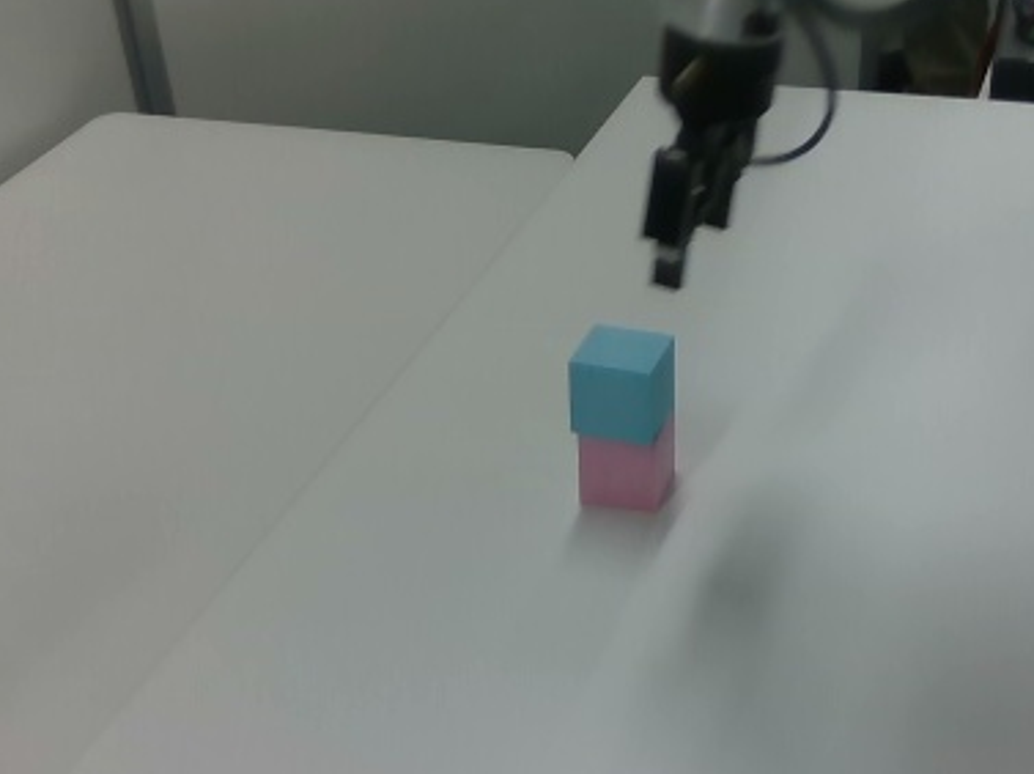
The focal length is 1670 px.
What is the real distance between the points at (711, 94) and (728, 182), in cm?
12.7
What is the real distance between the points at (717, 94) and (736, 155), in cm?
8.5
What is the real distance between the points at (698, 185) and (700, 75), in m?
0.080
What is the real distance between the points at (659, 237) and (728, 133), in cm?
8.9
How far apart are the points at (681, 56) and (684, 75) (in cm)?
1.1
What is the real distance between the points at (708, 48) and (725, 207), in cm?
14.8
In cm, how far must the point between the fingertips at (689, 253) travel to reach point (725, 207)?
4.7
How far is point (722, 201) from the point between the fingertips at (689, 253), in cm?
4.8
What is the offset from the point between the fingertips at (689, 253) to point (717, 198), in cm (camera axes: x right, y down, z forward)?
2.0, -4.0, 1.6
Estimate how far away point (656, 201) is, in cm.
104.1
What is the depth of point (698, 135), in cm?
104.0
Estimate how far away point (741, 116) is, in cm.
103.2
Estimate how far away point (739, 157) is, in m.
1.104
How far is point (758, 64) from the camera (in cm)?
101.3
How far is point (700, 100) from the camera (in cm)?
102.6
